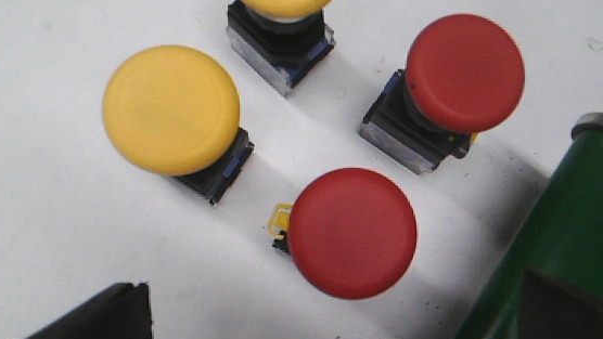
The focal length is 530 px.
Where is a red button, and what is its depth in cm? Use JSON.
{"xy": [351, 230], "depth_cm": 15.4}
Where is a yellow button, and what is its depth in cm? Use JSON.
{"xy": [171, 105], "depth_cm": 15.3}
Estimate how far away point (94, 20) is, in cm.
23.0
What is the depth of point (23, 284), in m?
0.210
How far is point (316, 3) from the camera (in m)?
0.166
